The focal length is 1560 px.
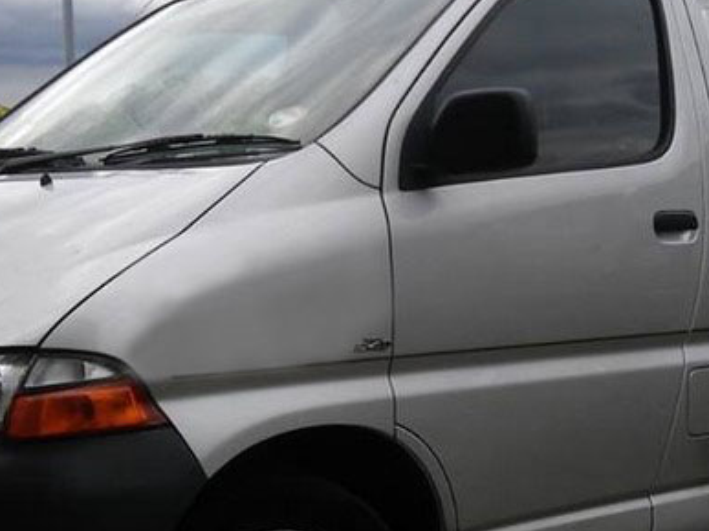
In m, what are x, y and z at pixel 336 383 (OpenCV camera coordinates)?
(-0.04, 0.28, 3.72)

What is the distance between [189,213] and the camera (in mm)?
3615

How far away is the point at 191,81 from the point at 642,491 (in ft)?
5.66

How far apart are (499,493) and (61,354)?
1.27 m

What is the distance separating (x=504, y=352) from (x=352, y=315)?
0.52 metres

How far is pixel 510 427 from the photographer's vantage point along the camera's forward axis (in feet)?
13.3

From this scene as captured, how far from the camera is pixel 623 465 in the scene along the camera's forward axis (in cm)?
432

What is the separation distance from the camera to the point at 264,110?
13.5 ft

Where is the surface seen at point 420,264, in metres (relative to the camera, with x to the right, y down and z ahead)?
(0.16, 0.00, 3.88)

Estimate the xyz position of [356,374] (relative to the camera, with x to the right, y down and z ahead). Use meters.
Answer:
(0.01, 0.26, 3.76)

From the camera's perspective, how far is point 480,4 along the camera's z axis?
13.9 feet

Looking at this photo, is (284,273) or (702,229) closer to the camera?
(284,273)

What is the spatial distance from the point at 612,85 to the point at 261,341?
151cm

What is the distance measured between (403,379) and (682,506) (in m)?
1.12

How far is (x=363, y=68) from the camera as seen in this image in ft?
13.4

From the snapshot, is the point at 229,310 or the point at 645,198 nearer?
the point at 229,310

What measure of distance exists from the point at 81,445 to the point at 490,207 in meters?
1.28

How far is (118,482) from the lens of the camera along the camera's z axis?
131 inches

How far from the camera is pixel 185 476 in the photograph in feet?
11.1

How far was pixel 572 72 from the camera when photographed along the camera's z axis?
175 inches
